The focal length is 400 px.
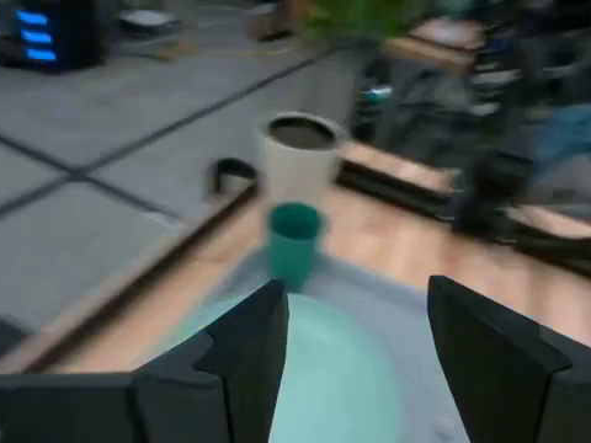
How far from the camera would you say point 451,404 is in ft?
1.407

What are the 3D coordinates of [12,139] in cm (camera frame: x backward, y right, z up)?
(-234.9, -159.6, 46.3)

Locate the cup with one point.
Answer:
[293, 241]

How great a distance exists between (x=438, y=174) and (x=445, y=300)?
2.690 feet

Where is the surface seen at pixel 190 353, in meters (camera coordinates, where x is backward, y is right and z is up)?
(-0.066, -0.017, -0.022)

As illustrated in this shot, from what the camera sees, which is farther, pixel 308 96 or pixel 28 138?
pixel 308 96

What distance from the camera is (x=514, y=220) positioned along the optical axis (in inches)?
27.68

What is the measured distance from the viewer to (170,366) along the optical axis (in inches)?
2.44

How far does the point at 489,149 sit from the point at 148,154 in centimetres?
216.5

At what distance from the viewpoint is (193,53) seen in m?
3.959

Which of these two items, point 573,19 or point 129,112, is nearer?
point 573,19

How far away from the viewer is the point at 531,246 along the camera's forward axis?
0.660m

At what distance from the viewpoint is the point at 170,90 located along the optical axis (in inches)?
125.82

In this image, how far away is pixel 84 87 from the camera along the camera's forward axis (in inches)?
118.87

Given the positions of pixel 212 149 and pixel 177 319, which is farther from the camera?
pixel 212 149

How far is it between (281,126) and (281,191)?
4.12 inches

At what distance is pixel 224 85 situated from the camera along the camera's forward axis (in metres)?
3.423

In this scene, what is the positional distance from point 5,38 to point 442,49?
3108 mm
